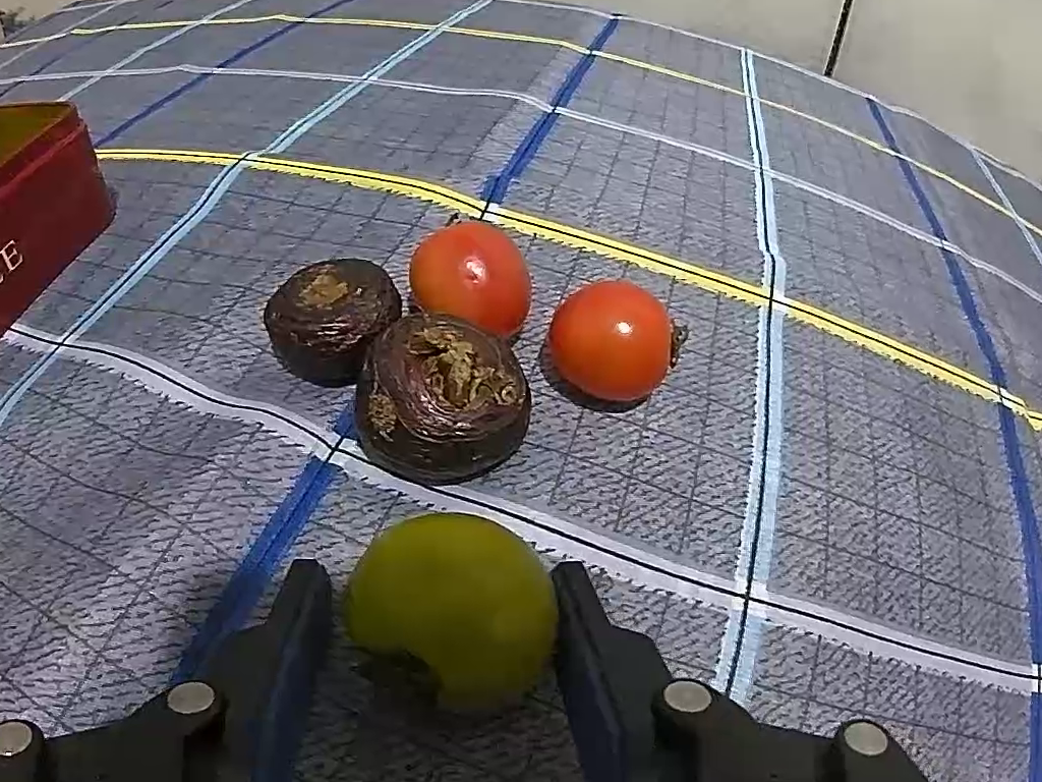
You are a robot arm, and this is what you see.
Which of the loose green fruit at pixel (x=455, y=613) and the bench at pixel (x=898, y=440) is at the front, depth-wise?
loose green fruit
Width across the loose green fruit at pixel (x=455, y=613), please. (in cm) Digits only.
3.5
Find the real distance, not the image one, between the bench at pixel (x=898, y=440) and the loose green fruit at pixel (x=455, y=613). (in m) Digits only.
0.150
